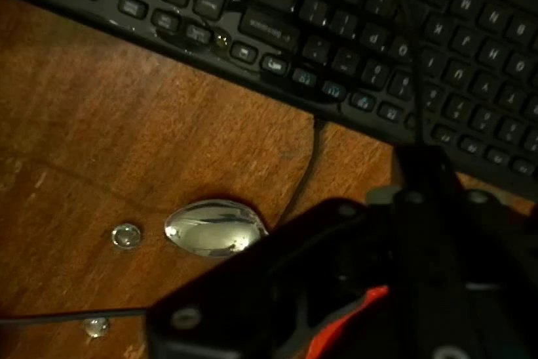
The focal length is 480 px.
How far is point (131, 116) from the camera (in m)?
0.308
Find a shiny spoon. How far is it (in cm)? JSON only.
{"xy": [215, 227], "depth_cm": 31.2}
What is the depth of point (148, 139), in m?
0.313
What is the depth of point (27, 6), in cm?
28.3
